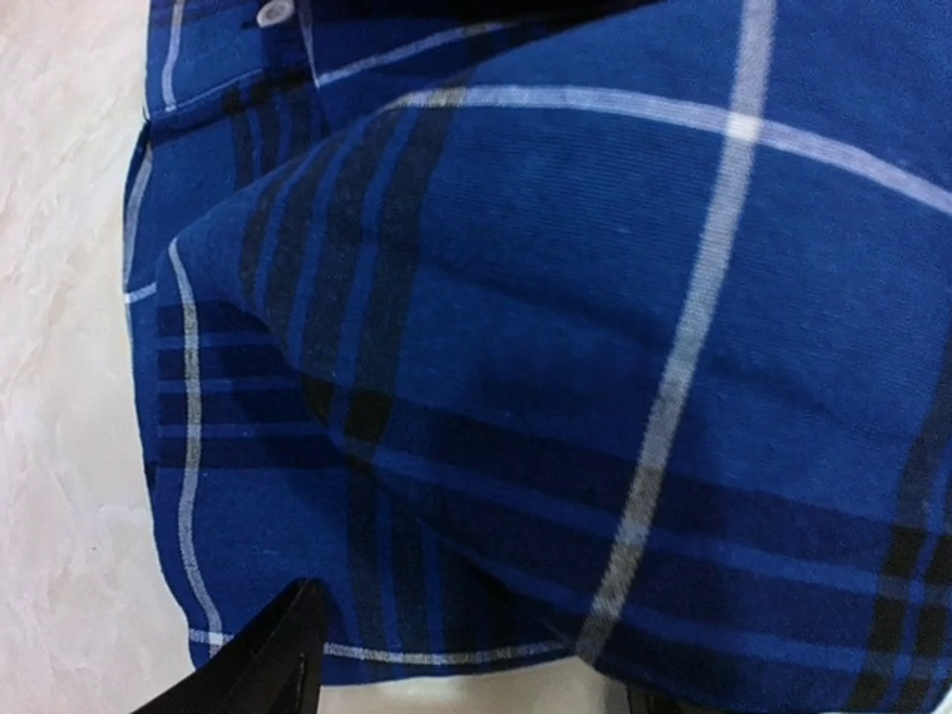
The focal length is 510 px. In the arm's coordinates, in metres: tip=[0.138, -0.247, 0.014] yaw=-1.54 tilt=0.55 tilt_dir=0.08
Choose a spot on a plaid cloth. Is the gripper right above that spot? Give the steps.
Plaid cloth: at (540, 323)
Going straight down, the gripper lands at: (474, 610)
Gap right in the image ~ 0.009 m
Gap up in the image ~ 0.051 m
Image right, in the arm's axes = (cos(yaw), sin(yaw)) = (cos(-1.54), sin(-1.54)) = (0.031, -1.000)
Image up, in the arm's axes = (-sin(yaw), cos(yaw)) = (1.000, 0.031)
Move = gap right * image right + gap up * image up = 0.009 * (0.031, -1.000) + 0.051 * (1.000, 0.031) = (0.051, -0.007) m
New position = tip + move = (0.138, -0.247) + (0.051, -0.007) = (0.189, -0.254) m
Length of the move = sqrt(0.051**2 + (-0.007)**2) = 0.051 m
Lined up (within 0.02 m)? 0.051 >= 0.02, so no
